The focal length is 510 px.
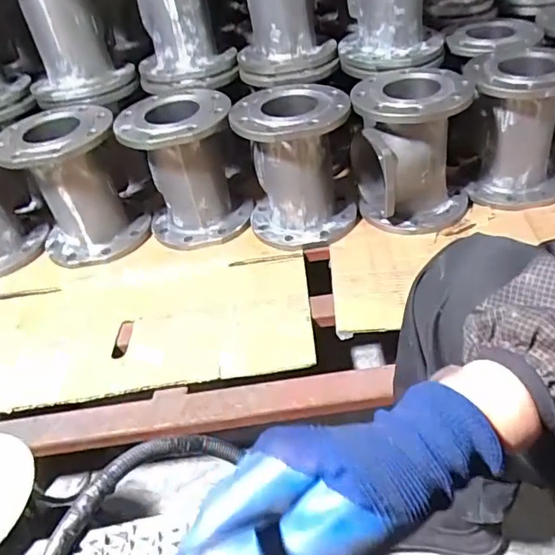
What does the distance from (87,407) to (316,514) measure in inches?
24.42

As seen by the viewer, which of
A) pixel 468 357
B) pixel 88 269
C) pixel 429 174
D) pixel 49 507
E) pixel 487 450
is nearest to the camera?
pixel 487 450

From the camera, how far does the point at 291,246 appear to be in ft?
3.206

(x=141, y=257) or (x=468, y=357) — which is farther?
(x=141, y=257)

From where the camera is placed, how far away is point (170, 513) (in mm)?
779

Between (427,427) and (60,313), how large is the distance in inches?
36.02

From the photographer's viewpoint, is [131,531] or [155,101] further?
[155,101]

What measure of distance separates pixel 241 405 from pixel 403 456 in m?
0.519

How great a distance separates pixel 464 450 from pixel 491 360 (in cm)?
6.0

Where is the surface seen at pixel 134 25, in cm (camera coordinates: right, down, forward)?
(-33.0, -58.3, 117.0)

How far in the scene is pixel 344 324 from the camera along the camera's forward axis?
0.779 metres

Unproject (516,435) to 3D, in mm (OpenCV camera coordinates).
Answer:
(122, 80, 257)

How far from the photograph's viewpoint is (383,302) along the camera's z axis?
2.685 feet

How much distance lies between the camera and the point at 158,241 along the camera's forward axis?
1.040m

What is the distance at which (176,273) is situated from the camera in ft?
3.295

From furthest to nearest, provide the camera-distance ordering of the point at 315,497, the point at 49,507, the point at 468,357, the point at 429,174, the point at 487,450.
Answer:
the point at 429,174
the point at 49,507
the point at 468,357
the point at 487,450
the point at 315,497

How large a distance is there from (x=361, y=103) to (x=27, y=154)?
0.560 metres

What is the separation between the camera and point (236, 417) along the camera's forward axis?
0.726 metres

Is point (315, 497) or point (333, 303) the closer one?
point (315, 497)

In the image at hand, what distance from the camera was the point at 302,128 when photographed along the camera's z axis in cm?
81.0

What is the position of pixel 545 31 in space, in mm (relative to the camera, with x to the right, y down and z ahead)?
(561, -515, 1000)

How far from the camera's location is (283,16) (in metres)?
0.939

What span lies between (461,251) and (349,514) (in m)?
0.231
